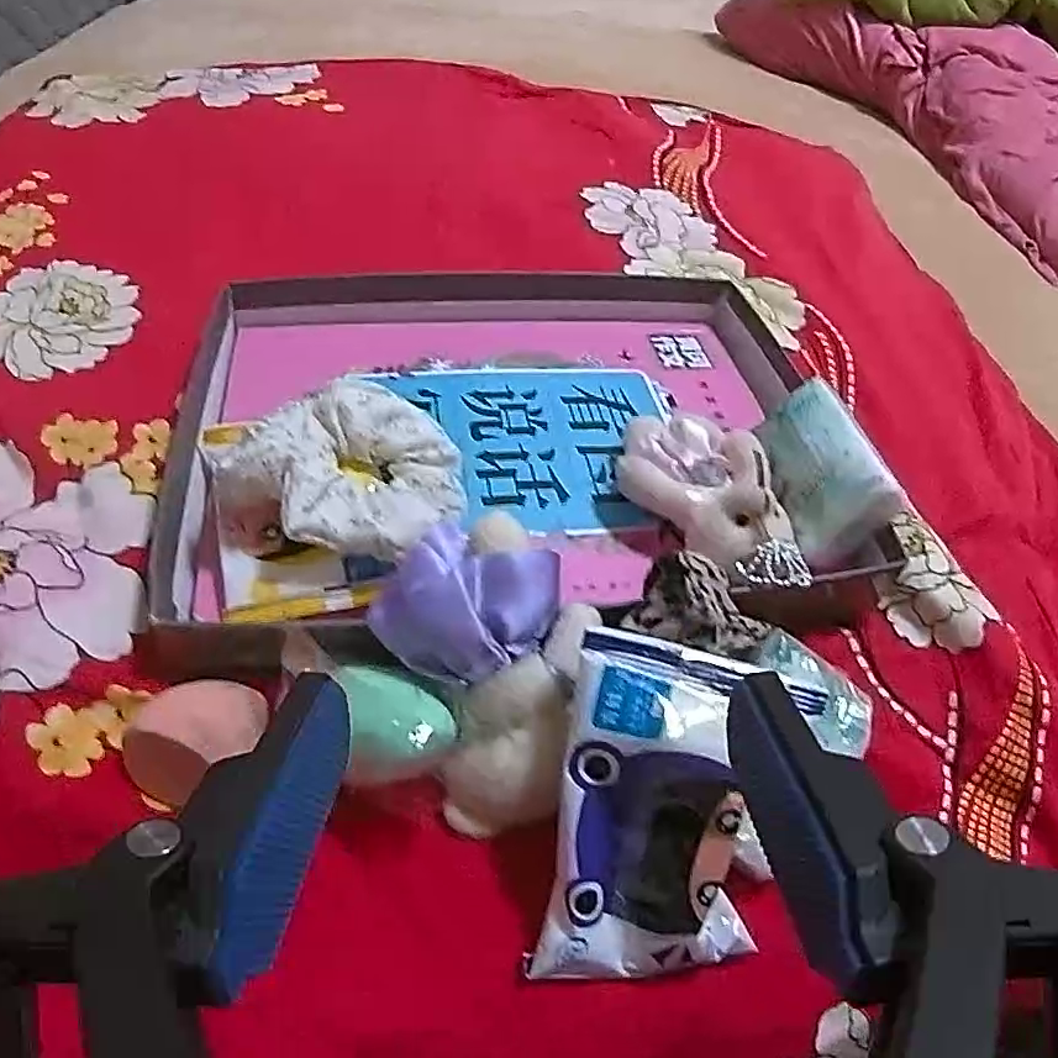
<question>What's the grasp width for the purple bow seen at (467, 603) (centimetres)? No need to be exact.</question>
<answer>5</answer>
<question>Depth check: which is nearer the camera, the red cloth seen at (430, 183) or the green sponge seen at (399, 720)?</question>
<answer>green sponge</answer>
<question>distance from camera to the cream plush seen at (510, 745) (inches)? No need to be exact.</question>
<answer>9</answer>
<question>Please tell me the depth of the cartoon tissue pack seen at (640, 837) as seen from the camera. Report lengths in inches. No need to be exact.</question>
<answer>8</answer>
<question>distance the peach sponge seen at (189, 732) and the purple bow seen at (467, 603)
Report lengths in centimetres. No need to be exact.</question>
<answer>10</answer>
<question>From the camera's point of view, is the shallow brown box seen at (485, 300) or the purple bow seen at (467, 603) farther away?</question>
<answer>shallow brown box</answer>
